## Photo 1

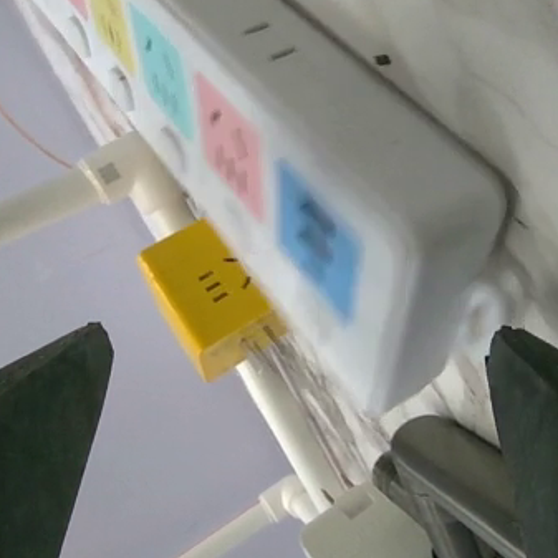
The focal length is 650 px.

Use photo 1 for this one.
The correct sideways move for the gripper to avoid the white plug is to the left.
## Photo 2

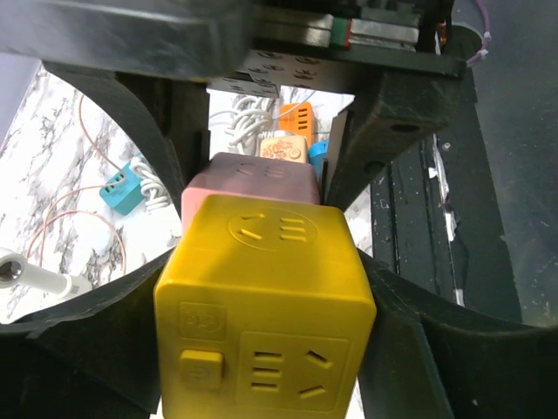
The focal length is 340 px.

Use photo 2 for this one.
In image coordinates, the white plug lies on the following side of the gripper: left.
